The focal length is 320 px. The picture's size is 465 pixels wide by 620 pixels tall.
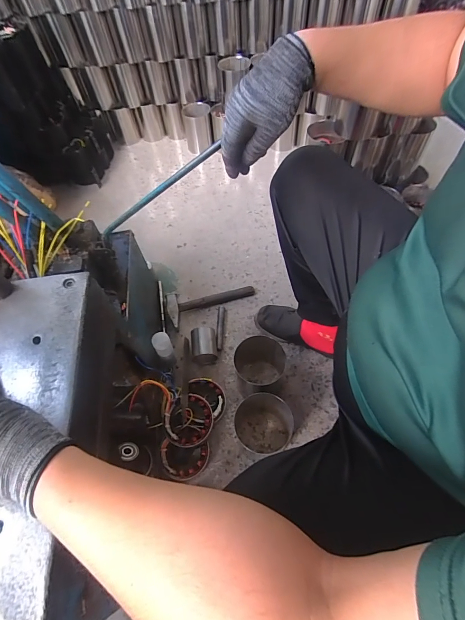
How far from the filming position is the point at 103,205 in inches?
50.86

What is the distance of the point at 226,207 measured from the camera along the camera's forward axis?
4.183ft

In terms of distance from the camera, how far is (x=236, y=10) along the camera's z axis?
1084 millimetres

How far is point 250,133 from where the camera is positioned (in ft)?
1.339

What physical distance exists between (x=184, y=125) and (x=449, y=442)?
59.85 inches

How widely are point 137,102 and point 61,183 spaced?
0.489 metres

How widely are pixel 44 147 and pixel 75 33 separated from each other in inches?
16.56

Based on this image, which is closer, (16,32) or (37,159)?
(16,32)

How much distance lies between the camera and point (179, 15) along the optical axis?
112.6 cm

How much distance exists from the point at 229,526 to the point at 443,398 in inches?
8.49

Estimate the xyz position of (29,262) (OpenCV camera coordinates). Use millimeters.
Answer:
(-377, -88, 587)

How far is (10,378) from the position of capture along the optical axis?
42.9 cm

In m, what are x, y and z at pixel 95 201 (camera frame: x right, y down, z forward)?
(-0.568, -0.452, 1.312)

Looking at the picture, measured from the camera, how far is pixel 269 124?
0.389 meters

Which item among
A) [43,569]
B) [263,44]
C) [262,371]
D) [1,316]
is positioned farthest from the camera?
[263,44]

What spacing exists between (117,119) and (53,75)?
0.263 m

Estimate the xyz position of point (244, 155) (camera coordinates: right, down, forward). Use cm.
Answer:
(1.7, -21.3, 43.2)

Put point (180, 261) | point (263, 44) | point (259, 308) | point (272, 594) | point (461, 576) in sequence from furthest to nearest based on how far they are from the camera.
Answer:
point (263, 44) → point (180, 261) → point (259, 308) → point (272, 594) → point (461, 576)

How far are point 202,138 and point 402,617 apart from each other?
59.22 inches

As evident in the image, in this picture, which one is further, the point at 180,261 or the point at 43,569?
the point at 180,261

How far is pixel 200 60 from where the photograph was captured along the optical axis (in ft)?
4.058

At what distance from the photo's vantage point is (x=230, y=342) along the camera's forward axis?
0.935 meters

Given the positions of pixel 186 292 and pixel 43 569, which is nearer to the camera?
pixel 43 569
